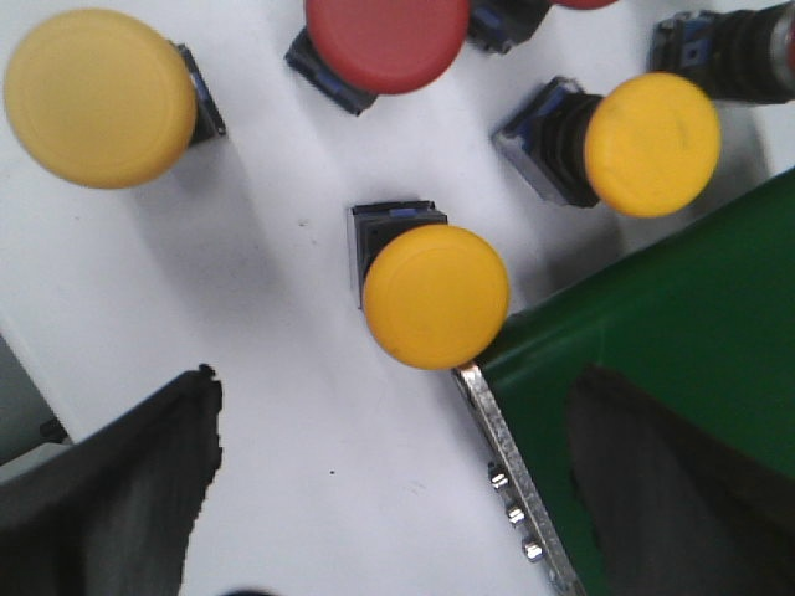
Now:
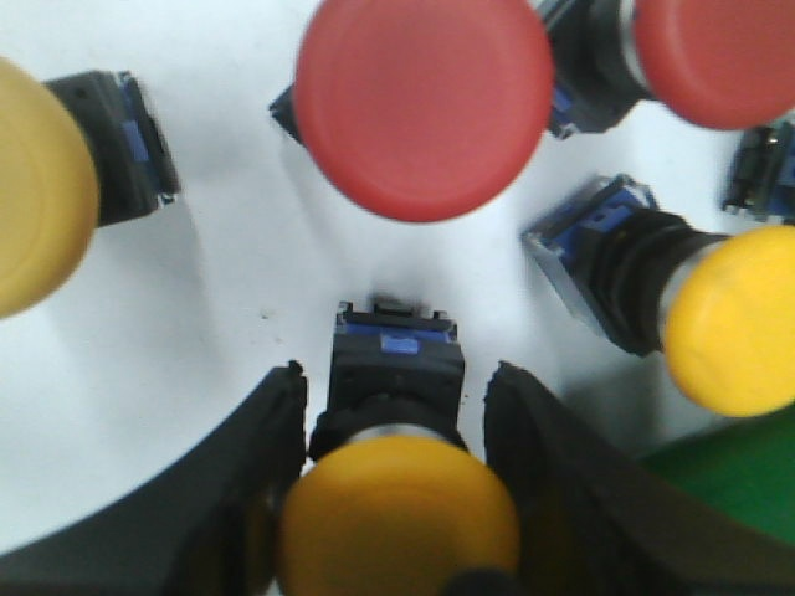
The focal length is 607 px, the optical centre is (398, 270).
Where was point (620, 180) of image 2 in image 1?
[556, 80]
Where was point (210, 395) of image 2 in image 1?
[269, 292]
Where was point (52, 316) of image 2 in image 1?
[146, 241]
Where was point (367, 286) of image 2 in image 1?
[374, 194]
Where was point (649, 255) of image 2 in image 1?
[576, 120]
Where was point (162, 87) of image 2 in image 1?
[204, 58]
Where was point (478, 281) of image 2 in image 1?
[462, 179]
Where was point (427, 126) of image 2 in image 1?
[393, 24]
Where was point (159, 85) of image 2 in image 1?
[202, 56]
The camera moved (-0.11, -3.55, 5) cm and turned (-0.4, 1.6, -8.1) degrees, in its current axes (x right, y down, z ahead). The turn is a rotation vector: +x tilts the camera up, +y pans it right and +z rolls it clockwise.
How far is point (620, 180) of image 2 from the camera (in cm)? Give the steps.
Same point in image 1: (556, 80)
Lens distortion: small
With the camera's turn undone = (556, 80) rotated by (0.4, -1.6, 8.1) degrees = (564, 100)
Disparity in y = 100 - 180 = -80 px
Pixels from centre = 100 - 270 = -170 px
Depth = (focal length * move down - pixels from centre * move ahead) / disparity = (607 * (-3.55) - (-170) * 5) / (-80) = (-2154.85 - (-850)) / (-80) = -1304.85 / (-80) = 16.3 cm
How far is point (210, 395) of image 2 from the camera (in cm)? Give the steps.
Same point in image 1: (269, 292)
Lens distortion: small
With the camera's turn undone = (269, 292) rotated by (0.4, -1.6, 8.1) degrees = (250, 268)
Disparity in y = 268 - 395 = -127 px
Pixels from centre = 268 - 270 = -2 px
Depth = (focal length * move down - pixels from centre * move ahead) / disparity = (607 * (-3.55) - (-2) * 5) / (-127) = (-2154.85 - (-10)) / (-127) = -2144.85 / (-127) = 16.9 cm
